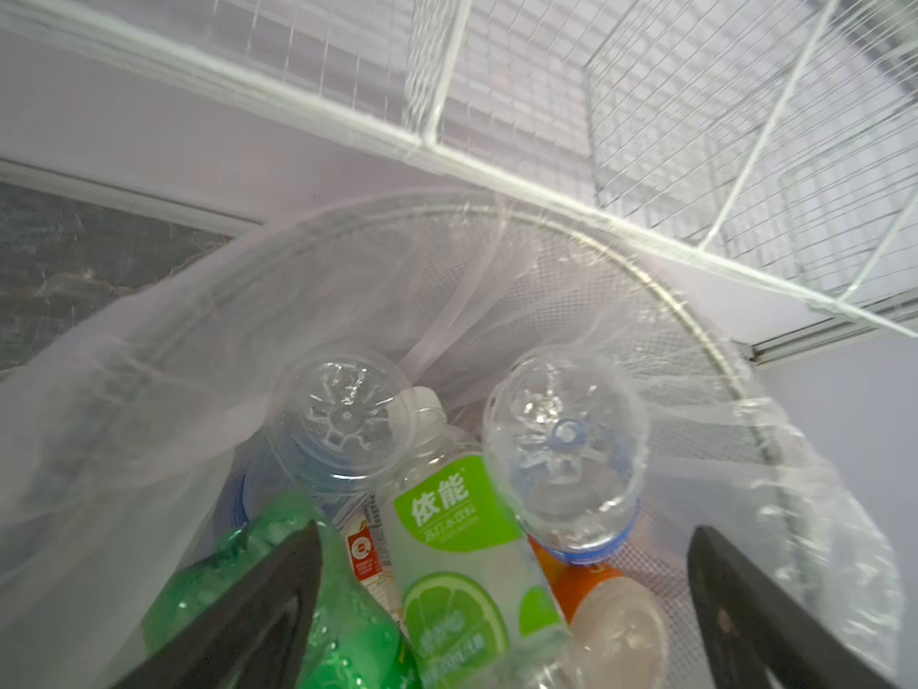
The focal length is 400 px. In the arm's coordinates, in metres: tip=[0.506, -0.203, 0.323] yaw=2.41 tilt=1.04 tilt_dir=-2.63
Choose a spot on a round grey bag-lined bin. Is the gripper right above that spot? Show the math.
Round grey bag-lined bin: pixel (68, 486)
Where the gripper would land: (387, 554)
Offset right in the image ~ -0.086 m
Offset up in the image ~ 0.012 m
Image right, in the arm's axes = (cos(yaw), sin(yaw)) = (cos(2.41), sin(2.41)) = (-0.744, 0.668)
Image up, in the arm's axes = (-sin(yaw), cos(yaw)) = (-0.668, -0.744)
Move = offset right * image right + offset up * image up = -0.086 * (-0.744, 0.668) + 0.012 * (-0.668, -0.744) = (0.056, -0.066) m
Goal = tip + move = (0.506, -0.203) + (0.056, -0.066) = (0.562, -0.269) m
Length of the move = sqrt(0.056**2 + (-0.066)**2) = 0.087 m
Lined up (within 0.02 m)? 0.087 >= 0.02, so no
